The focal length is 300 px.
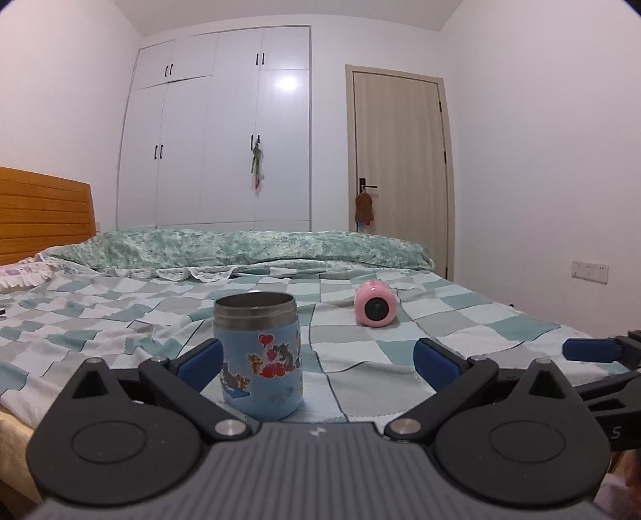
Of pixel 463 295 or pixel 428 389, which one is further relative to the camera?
pixel 463 295

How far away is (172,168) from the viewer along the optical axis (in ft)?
7.070

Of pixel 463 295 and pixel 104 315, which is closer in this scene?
pixel 104 315

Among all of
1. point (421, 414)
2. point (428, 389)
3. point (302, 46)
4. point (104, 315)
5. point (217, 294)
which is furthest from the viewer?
point (302, 46)

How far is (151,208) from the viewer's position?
218.3 cm

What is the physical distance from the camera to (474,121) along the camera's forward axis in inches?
76.28

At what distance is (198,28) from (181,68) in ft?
1.621

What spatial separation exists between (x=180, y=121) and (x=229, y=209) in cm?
90.4

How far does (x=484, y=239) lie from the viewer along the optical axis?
6.564ft

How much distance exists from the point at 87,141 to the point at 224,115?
1.145 meters

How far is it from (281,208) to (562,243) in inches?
76.20

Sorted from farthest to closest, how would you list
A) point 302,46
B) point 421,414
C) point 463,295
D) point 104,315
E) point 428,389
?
point 302,46
point 463,295
point 104,315
point 428,389
point 421,414

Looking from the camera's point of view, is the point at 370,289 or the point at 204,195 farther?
the point at 204,195

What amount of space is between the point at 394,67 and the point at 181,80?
1883 millimetres

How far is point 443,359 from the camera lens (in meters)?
0.111

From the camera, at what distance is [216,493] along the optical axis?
3.9 cm

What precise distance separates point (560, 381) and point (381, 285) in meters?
0.509

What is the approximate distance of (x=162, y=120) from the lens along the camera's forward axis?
2.090 metres

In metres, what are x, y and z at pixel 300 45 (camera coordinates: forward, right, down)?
(2.094, -0.162, -1.929)

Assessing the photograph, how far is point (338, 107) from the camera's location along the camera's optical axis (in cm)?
219.3

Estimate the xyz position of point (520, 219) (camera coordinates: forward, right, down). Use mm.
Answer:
(1583, 1288, -304)

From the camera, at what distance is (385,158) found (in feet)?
7.459

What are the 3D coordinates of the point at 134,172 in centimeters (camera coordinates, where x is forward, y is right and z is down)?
(213.0, -157.8, -80.7)
